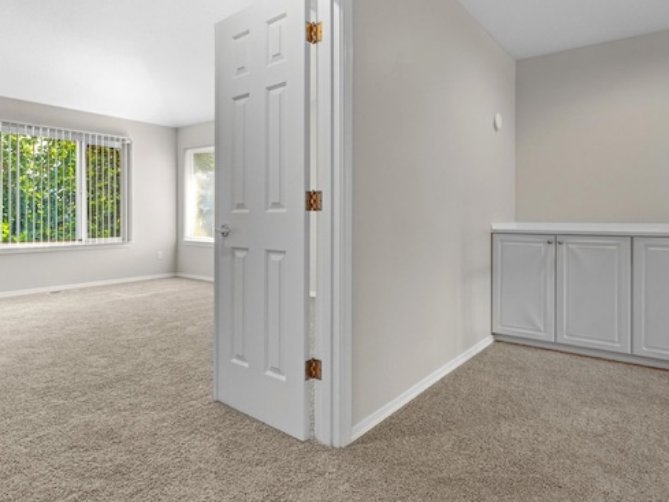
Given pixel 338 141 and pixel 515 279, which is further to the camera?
pixel 515 279

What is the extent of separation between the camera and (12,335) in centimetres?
373

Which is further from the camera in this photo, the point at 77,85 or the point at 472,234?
the point at 77,85

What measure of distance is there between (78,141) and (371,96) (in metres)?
5.49

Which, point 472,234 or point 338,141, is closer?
point 338,141

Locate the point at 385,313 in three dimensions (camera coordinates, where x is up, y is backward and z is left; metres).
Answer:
(-0.31, -2.24, -0.25)

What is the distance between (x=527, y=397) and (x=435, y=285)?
31.1 inches

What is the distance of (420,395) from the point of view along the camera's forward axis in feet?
8.17

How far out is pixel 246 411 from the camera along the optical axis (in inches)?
88.7

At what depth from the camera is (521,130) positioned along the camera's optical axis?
3.98 meters

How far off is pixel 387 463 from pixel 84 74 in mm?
4866

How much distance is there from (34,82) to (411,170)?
4.66m

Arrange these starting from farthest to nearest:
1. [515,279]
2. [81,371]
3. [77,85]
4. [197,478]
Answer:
1. [77,85]
2. [515,279]
3. [81,371]
4. [197,478]

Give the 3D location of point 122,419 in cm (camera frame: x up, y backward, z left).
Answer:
(-82, -222, 103)

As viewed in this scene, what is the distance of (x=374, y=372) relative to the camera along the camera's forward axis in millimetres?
2164

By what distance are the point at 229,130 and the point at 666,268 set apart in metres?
2.86

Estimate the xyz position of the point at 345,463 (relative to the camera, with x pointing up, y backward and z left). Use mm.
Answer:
(-849, -1808, -45)

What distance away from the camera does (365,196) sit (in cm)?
208

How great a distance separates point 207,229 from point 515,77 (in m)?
4.95

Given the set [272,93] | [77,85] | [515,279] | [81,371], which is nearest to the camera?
[272,93]

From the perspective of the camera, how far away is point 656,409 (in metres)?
2.32

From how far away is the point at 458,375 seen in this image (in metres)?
2.82

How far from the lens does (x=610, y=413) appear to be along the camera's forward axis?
7.45 feet
